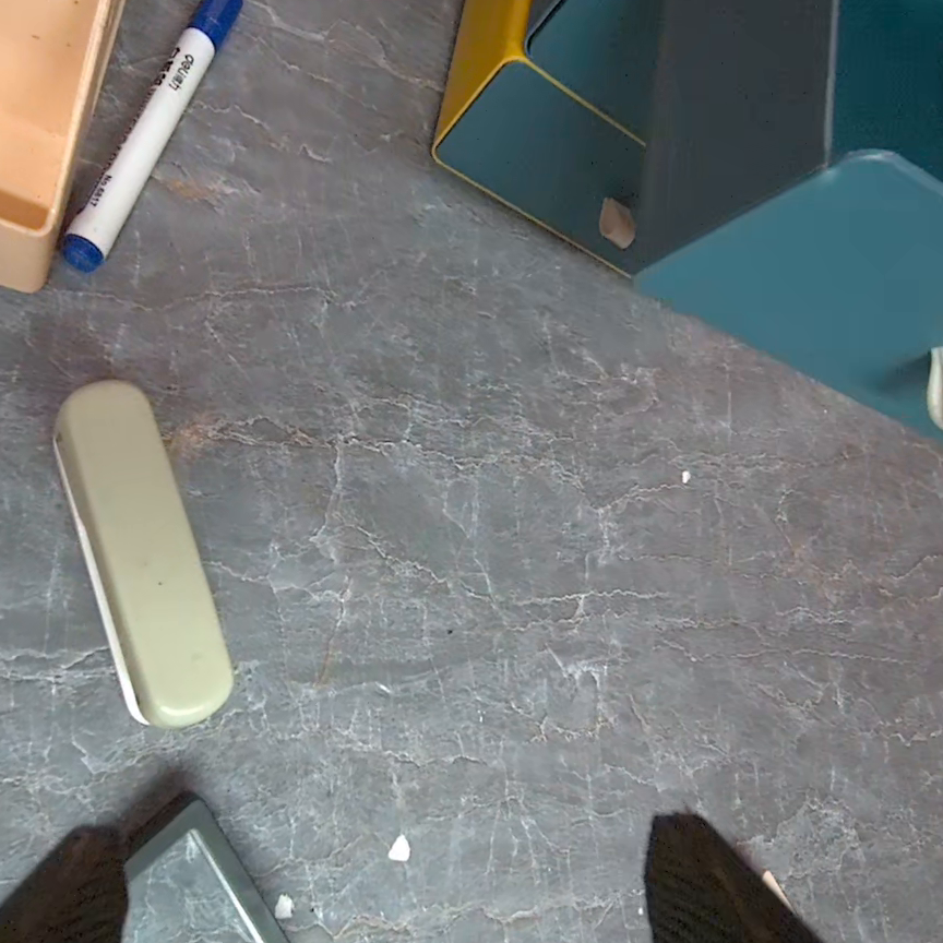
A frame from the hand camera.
How long is it, the grey-green eraser-like block? around 4.1 inches
width of the grey-green eraser-like block? around 1.3 inches
Tell me the distance from the viewpoint to the grey-green eraser-like block. around 8.9 inches
